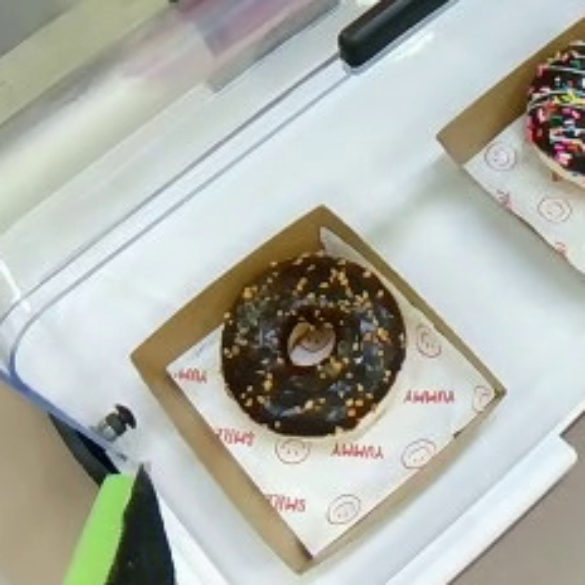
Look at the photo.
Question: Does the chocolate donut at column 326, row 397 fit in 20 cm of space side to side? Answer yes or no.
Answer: yes

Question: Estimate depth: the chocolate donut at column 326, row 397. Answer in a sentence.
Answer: From the lens, the chocolate donut at column 326, row 397 is about 42.5 cm away.

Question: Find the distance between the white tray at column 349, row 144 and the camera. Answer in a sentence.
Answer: The depth of the white tray at column 349, row 144 is 52.7 cm.

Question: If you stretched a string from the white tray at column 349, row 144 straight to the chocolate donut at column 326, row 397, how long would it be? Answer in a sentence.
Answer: The segment joining the white tray at column 349, row 144 and the chocolate donut at column 326, row 397 has a length of 16.1 cm.

